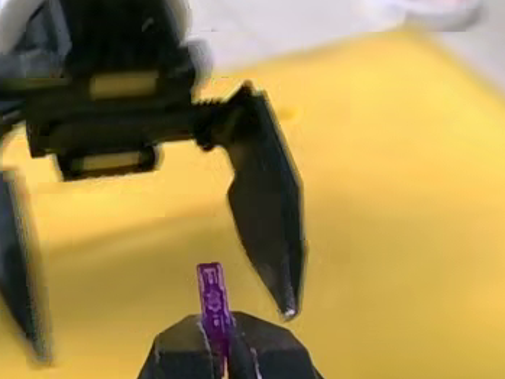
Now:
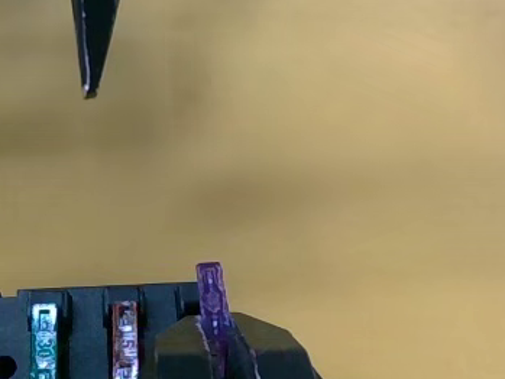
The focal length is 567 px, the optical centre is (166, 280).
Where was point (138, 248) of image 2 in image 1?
out of view
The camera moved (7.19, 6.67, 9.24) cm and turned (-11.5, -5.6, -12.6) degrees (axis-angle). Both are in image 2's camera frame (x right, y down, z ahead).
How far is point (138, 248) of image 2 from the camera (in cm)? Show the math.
Same point in image 1: out of view, so can't triangulate
Depth by eye ≈ 15.5 cm
